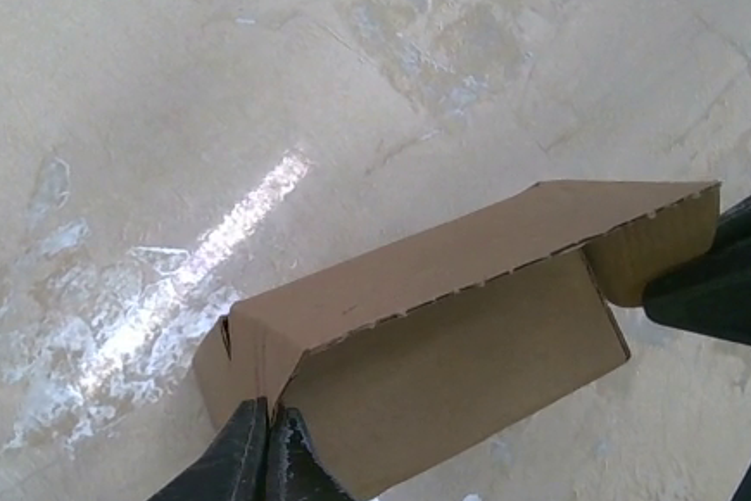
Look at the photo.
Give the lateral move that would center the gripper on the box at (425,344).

Just about 41 mm to the right.

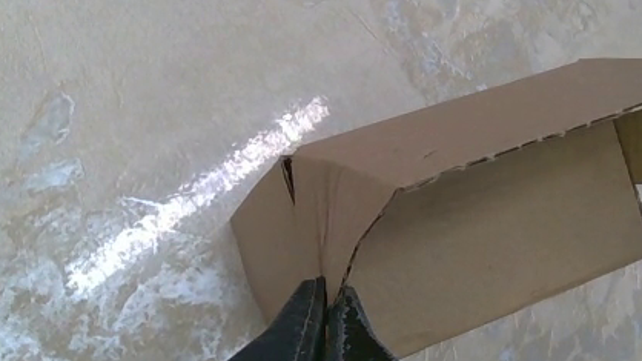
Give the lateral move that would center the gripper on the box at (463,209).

Just about 38 mm to the right.

